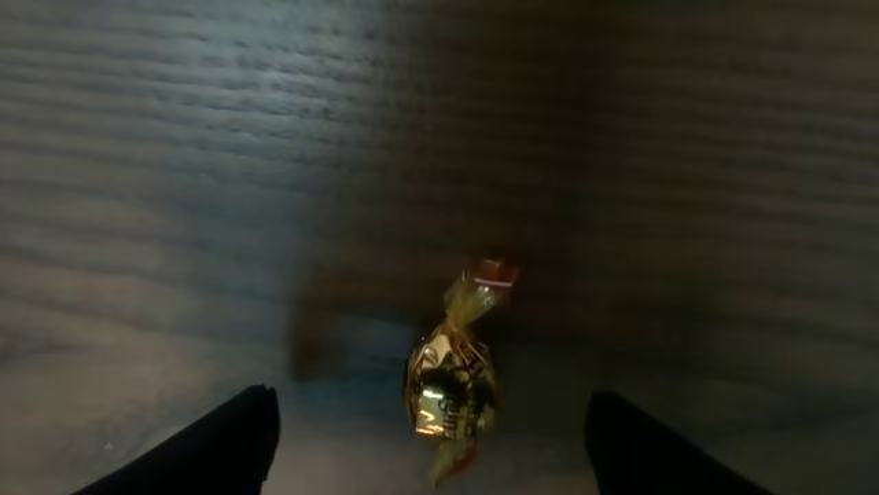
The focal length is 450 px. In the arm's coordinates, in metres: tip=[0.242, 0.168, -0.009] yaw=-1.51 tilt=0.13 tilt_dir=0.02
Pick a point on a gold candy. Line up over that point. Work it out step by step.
Gold candy: pixel (451, 382)
Where the gripper would land: (438, 390)
Error right in the image ≈ 0.003 m
Error up in the image ≈ 0.006 m
Image right, in the arm's axes = (cos(yaw), sin(yaw)) = (cos(-1.51), sin(-1.51)) = (0.061, -0.998)
Image up, in the arm's axes = (-sin(yaw), cos(yaw)) = (0.998, 0.061)
Move = error right × image right + error up × image up = 0.003 × (0.061, -0.998) + 0.006 × (0.998, 0.061) = (0.006, -0.003) m
Goal = tip + move = (0.242, 0.168) + (0.006, -0.003) = (0.248, 0.165) m
Length of the move = √(0.006² + (-0.003)²) = 0.007 m
Lined up to begin with (within 0.02 m)? 0.007 < 0.02, so yes
